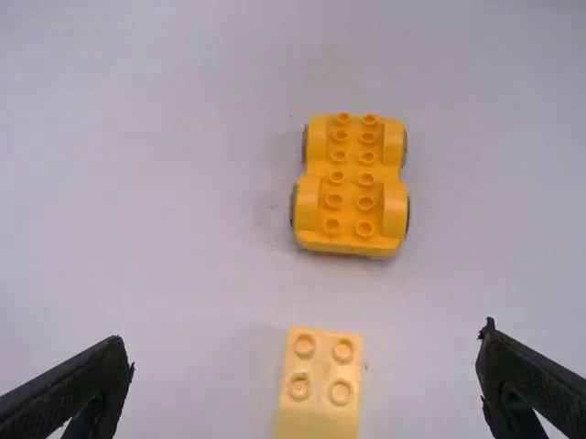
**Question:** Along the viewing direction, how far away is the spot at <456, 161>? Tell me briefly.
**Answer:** Depth: 0.229 metres.

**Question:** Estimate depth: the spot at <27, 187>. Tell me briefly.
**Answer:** About 0.234 metres from the camera.

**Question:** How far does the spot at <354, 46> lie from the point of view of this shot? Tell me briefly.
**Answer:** Around 0.306 metres.

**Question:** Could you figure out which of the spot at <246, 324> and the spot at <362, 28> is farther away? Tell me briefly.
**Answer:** The spot at <362, 28> is deeper.

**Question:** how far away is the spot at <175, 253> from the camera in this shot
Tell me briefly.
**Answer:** Around 0.200 metres.

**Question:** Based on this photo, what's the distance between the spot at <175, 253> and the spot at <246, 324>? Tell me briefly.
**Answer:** About 0.060 metres.

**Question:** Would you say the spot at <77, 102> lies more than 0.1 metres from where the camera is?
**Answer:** Yes.

